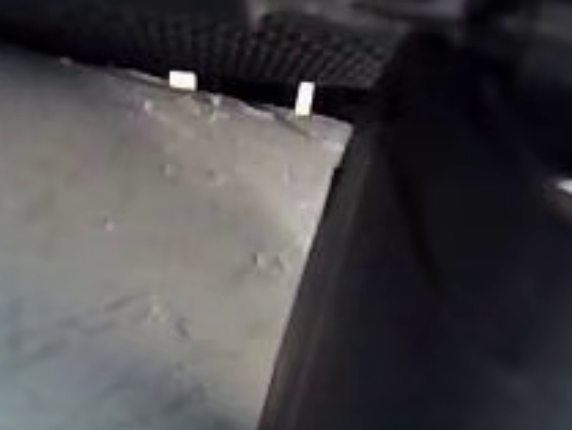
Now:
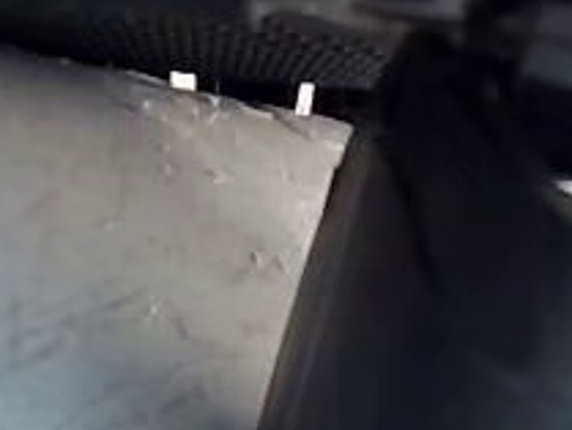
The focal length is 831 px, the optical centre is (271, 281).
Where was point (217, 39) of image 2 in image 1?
on the gripper
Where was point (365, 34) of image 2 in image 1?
on the gripper
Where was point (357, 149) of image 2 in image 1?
on the gripper
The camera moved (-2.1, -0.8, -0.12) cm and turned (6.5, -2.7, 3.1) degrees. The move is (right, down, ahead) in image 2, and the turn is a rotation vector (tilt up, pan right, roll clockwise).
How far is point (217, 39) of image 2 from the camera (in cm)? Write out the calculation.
Same point in image 1: it moves with the camera, so can't triangulate
Depth by eye ≈ 7.4 cm
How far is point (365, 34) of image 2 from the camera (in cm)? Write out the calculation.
Same point in image 1: it moves with the camera, so can't triangulate
Depth by eye ≈ 6.3 cm
